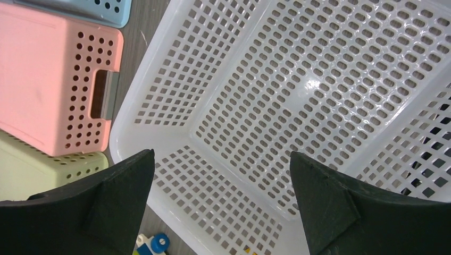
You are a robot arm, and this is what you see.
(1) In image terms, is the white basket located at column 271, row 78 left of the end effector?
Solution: No.
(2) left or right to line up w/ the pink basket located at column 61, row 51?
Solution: My answer: left.
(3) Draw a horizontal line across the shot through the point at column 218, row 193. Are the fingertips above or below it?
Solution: In the shot, the fingertips are above the point at column 218, row 193.
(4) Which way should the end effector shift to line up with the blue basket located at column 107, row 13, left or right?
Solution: left
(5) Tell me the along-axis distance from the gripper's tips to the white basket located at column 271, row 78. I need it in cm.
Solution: About 14.4 cm.
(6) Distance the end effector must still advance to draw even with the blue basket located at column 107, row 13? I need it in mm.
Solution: Roughly 253 mm.
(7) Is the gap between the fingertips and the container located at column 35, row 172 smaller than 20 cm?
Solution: No.
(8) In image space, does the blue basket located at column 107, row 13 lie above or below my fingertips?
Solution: The blue basket located at column 107, row 13 appears above the fingertips in the frame.
